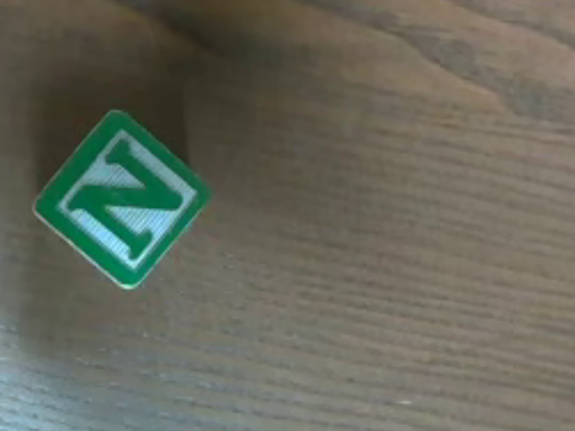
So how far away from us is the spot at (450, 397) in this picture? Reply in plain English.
From the viewpoint of this photo, the spot at (450, 397) is 21.1 cm away.
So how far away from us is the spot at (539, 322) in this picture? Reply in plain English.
From the viewpoint of this photo, the spot at (539, 322) is 21.9 cm away.
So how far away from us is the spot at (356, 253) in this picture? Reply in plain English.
From the viewpoint of this photo, the spot at (356, 253) is 20.6 cm away.
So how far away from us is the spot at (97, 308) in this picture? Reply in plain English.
From the viewpoint of this photo, the spot at (97, 308) is 18.6 cm away.
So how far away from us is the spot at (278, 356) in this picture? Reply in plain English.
From the viewpoint of this photo, the spot at (278, 356) is 19.9 cm away.
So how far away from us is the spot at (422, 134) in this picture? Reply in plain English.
From the viewpoint of this photo, the spot at (422, 134) is 21.3 cm away.
